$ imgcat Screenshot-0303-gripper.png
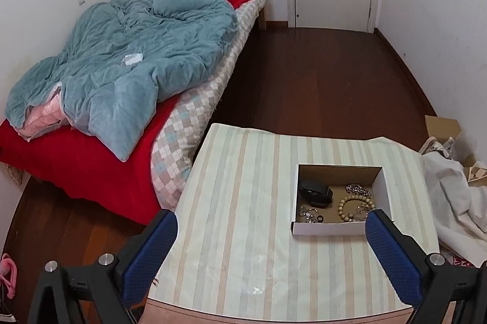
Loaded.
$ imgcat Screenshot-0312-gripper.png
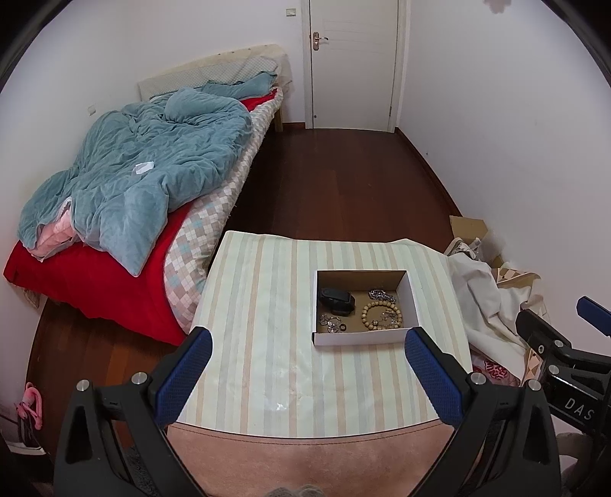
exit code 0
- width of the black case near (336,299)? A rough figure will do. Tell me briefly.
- Somewhere near 7 centimeters.
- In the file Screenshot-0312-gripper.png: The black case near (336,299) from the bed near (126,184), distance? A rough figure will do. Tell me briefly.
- approx 67 centimeters
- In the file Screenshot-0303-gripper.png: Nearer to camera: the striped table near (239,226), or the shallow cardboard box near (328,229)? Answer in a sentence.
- I'd say the shallow cardboard box.
